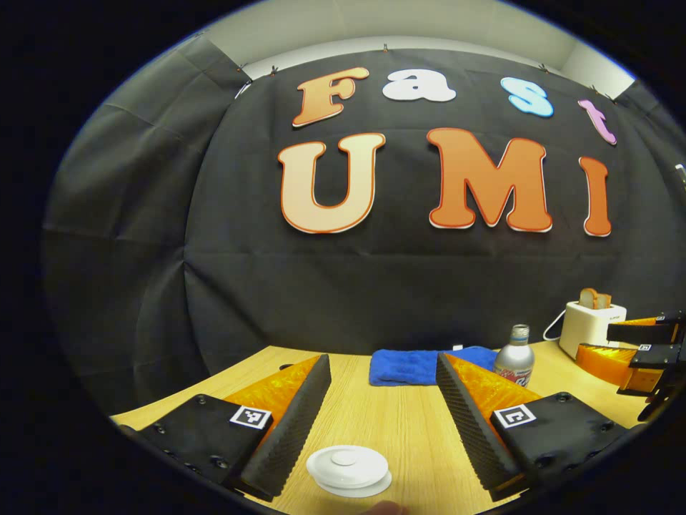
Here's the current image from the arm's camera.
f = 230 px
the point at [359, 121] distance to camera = 57.3 cm.
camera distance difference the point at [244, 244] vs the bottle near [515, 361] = 44.9 cm.
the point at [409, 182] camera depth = 52.6 cm.
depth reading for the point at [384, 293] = 55.9 cm.
